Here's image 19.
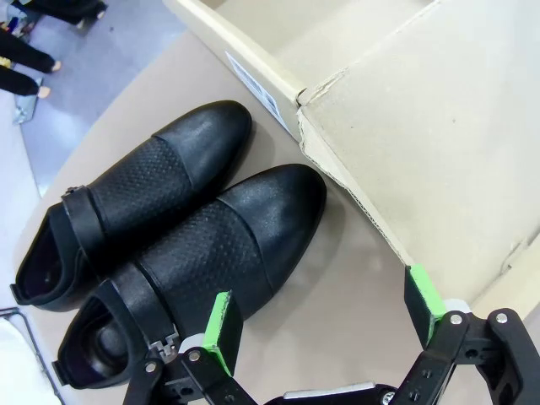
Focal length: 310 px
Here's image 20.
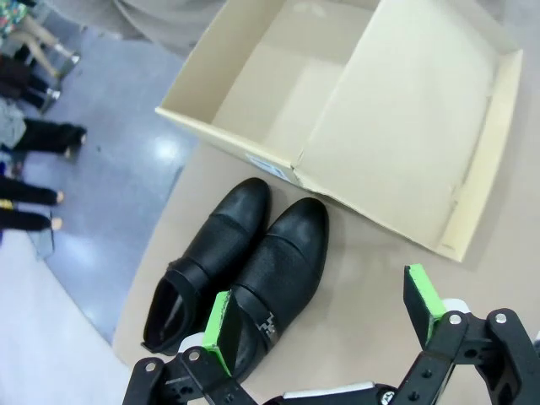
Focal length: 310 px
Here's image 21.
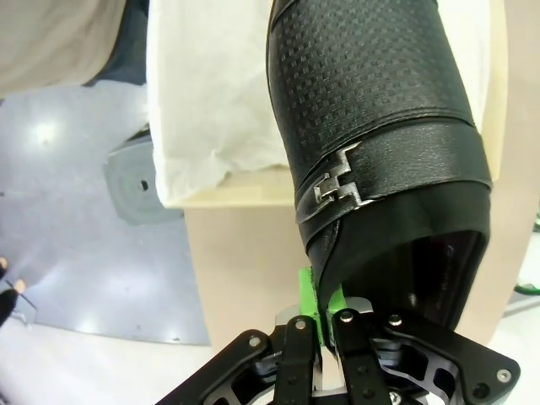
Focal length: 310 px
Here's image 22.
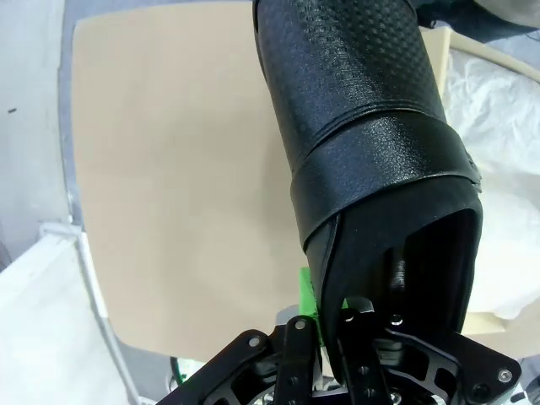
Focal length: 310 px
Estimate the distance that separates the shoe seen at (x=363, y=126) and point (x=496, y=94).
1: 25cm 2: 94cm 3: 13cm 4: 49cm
1
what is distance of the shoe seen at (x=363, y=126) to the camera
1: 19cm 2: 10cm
2
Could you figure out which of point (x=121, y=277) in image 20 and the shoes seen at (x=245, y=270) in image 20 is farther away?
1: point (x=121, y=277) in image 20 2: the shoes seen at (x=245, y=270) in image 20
1
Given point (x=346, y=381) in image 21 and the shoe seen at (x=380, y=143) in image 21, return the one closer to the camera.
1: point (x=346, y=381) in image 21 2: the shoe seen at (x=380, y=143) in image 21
1
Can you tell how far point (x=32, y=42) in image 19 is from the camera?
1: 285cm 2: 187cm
2
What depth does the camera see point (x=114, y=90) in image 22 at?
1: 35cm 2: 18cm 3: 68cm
1
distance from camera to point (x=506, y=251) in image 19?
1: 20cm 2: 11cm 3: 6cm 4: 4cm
1
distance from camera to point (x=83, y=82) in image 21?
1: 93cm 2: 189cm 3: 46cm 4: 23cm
3
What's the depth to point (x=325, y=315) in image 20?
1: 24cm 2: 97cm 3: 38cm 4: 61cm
3
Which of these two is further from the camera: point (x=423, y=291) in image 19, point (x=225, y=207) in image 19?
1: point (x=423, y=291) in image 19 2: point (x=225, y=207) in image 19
2
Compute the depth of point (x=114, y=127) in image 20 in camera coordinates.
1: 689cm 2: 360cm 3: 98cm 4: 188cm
4
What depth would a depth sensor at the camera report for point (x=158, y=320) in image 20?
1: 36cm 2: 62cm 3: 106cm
1
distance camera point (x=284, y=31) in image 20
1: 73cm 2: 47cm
2
